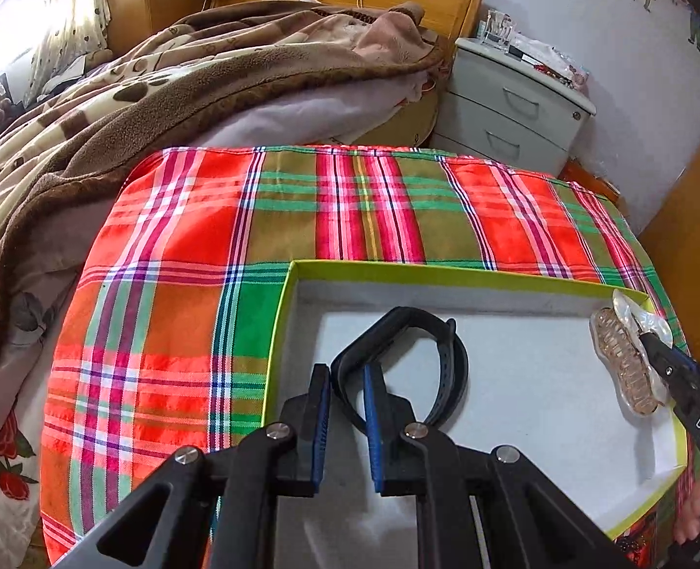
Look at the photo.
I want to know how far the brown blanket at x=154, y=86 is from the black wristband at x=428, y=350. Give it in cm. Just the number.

67.2

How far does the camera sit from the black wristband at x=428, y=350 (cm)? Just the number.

14.4

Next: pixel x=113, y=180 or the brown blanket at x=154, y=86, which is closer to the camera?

pixel x=113, y=180

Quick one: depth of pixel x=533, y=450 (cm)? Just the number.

11.6

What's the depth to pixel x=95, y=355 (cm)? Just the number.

11.6

